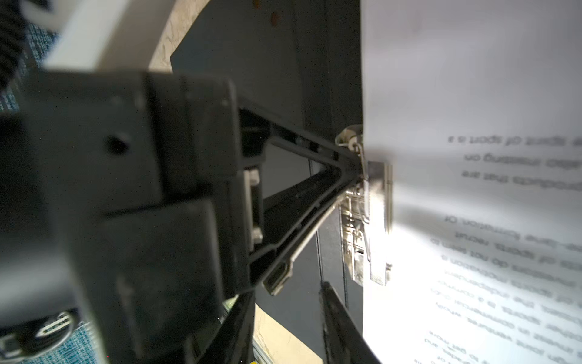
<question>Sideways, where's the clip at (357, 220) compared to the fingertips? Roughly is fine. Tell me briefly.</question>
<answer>5cm right to line up with the clip at (357, 220).</answer>
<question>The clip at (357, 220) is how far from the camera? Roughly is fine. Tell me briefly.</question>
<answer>Depth: 13cm.</answer>
